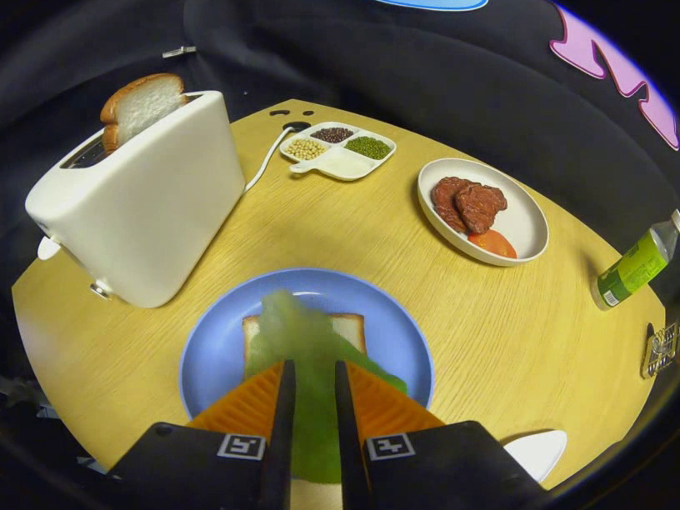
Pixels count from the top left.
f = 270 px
At what distance from the camera does the leafy greens at [301, 340] appear? Measure in centimeters. Round it.
The distance from the camera to the leafy greens at [301, 340] is 18 cm.

How far off is the toaster at [147, 198] from whoever took this picture? Measure in centimeters. Round it.
Relative to the camera, the toaster at [147, 198] sits at a depth of 16 cm.

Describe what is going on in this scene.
A gripper with orange fingertips is holding something green and leafy over a slice of bread on a blue plate, as if making a sandwich. Around it on a wooden table are a white toaster with bread in it, a divided dish of beans or seeds, a bowl with what looks like meat and a tomato slice, and a bottle with a green label. The background is dark fabric.

distance the leafy greens at [301, 340] and the toaster at [147, 198]
Measure in centimeters. Round it.
The vector from the leafy greens at [301, 340] to the toaster at [147, 198] has a length of 16 cm.

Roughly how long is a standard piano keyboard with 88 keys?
About 1.2 metres

Work out how far the blue plate at [212, 357] is from the camera's viewpoint. Measure in centimeters. Round it.
The blue plate at [212, 357] appears at a camera distance of 19 cm.

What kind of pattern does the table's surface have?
Light wood grain

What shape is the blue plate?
Round

